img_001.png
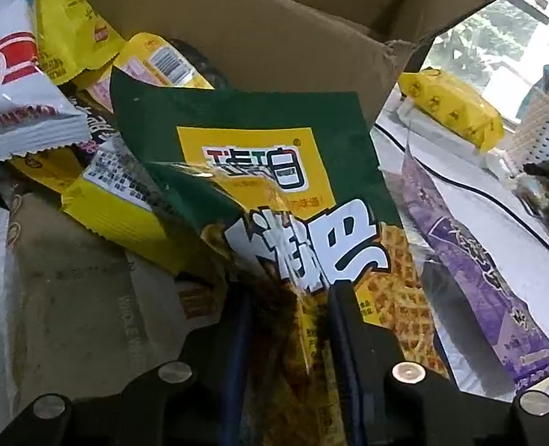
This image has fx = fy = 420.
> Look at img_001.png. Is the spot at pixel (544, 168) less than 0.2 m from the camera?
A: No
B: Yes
A
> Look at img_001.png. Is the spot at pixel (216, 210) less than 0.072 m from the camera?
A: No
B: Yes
A
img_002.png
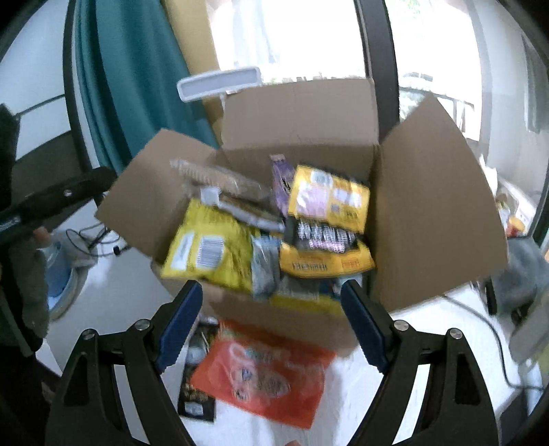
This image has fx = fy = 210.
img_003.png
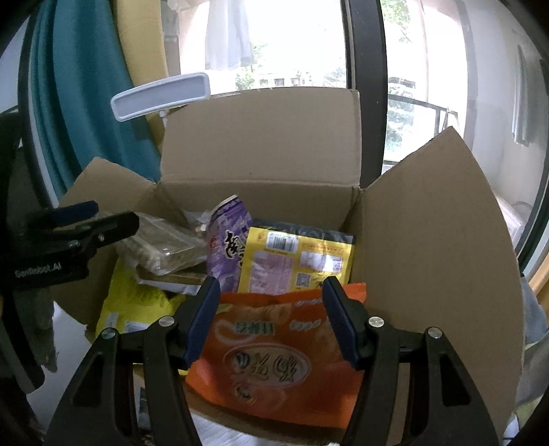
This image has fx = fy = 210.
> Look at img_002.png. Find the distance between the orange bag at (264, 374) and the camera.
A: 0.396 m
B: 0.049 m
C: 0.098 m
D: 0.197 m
D
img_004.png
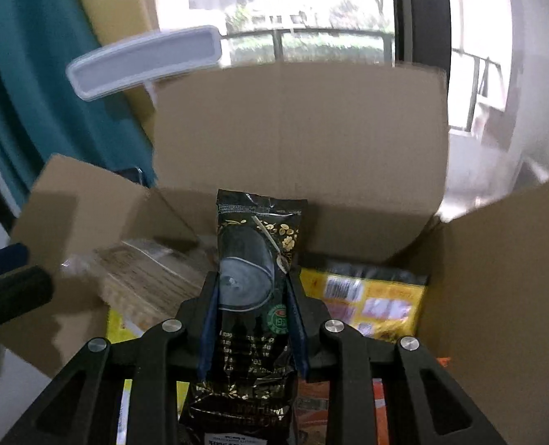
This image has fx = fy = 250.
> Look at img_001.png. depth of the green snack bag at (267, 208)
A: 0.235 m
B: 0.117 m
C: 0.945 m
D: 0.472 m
B
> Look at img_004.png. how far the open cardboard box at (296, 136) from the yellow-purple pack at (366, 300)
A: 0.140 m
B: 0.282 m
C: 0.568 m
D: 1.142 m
A
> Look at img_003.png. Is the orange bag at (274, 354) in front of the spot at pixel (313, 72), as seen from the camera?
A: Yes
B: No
A
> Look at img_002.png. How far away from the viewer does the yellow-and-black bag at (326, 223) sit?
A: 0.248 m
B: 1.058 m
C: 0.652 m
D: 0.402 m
A
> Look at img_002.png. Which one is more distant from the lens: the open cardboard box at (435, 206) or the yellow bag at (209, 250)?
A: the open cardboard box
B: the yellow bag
B
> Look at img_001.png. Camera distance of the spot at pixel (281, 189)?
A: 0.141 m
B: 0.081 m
A
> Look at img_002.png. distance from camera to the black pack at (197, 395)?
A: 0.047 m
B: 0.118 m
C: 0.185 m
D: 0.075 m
C
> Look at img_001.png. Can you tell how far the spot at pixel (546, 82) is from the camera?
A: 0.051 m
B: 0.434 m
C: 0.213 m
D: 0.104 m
B
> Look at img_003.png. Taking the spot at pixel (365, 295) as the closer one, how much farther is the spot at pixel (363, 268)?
0.022 m
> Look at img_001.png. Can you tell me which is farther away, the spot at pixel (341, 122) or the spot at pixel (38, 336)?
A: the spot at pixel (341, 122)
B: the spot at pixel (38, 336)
A
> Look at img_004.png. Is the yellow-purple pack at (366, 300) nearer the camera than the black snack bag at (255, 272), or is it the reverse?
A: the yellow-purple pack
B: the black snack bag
B
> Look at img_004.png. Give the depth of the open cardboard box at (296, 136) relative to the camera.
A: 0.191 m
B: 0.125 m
A
